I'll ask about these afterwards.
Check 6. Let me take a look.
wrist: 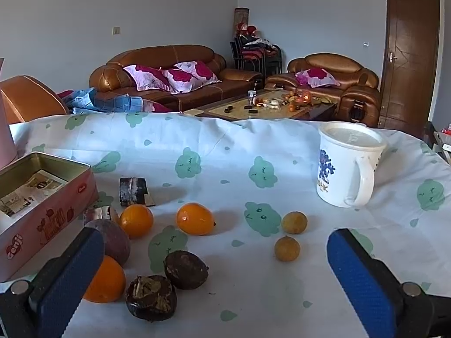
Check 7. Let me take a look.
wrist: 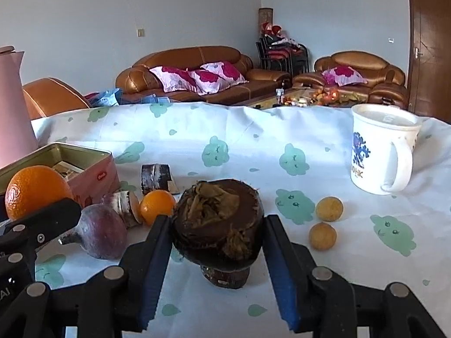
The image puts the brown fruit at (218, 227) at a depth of 10.6 centimetres.
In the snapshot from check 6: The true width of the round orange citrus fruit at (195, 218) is 4.5 centimetres.
